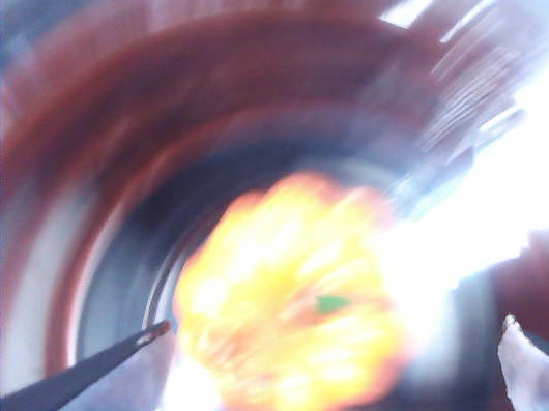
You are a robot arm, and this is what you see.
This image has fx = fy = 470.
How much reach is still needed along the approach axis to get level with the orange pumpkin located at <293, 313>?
About 0.5 centimetres along the axis.
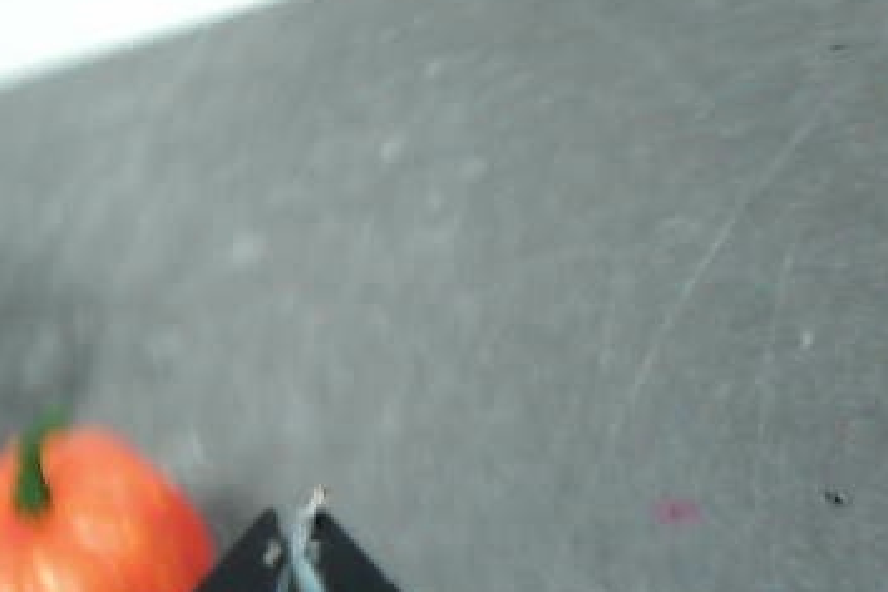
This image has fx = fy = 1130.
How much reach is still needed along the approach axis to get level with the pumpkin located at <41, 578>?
About 11.9 centimetres along the axis.
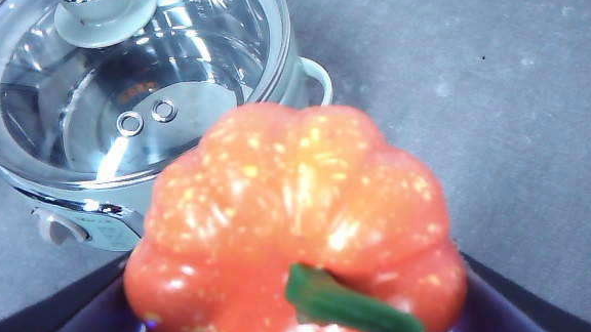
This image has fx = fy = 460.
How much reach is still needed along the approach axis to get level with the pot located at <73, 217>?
About 16.4 centimetres along the axis.
